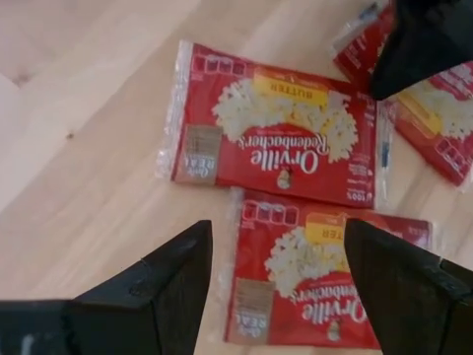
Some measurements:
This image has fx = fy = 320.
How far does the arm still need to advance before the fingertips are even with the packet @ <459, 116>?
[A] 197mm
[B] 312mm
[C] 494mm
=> A
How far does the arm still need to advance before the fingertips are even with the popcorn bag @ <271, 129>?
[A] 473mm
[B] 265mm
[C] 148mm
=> C
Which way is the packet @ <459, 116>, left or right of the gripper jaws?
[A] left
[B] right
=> B
